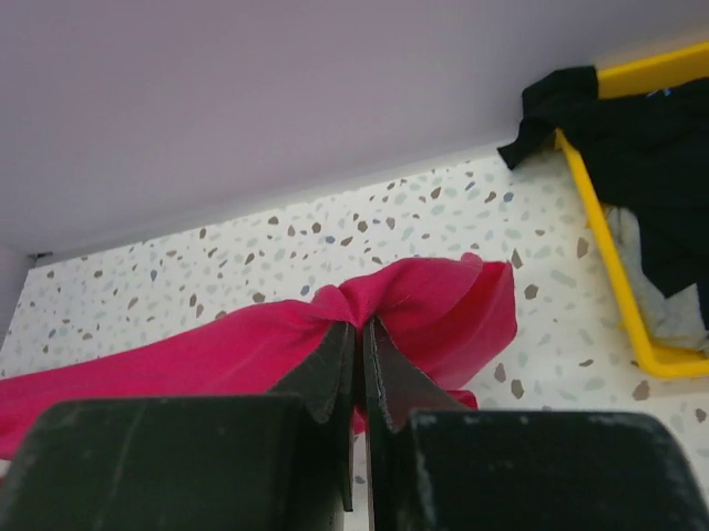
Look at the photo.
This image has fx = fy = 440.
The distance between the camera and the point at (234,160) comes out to 24.9 inches.
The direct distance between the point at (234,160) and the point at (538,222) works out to 16.8 inches.
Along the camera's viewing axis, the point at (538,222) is 21.0 inches out.
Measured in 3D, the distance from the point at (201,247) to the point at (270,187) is 5.8 inches.
